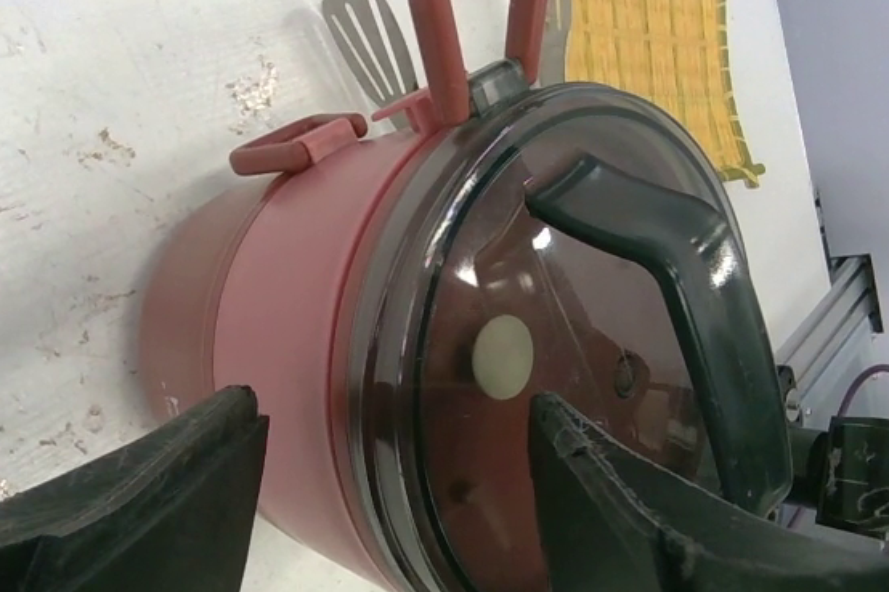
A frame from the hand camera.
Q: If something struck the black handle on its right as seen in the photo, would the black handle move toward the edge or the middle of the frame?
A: The middle.
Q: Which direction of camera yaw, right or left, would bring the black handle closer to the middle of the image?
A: Right.
